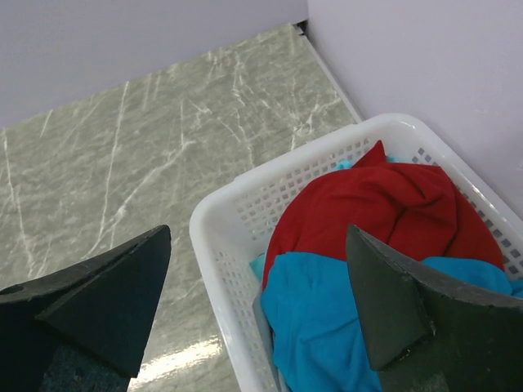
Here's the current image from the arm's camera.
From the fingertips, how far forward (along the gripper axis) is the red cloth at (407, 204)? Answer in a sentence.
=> I'd say 9.1 cm.
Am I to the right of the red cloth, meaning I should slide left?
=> No.
